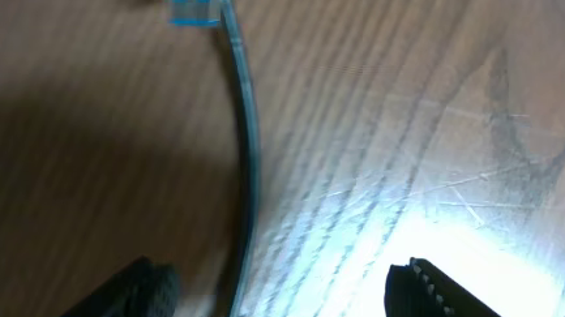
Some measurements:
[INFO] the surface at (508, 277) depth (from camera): 15.7 cm
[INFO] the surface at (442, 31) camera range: 14.8 cm
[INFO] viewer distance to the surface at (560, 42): 16.0 cm
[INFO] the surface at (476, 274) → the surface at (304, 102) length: 8.8 cm
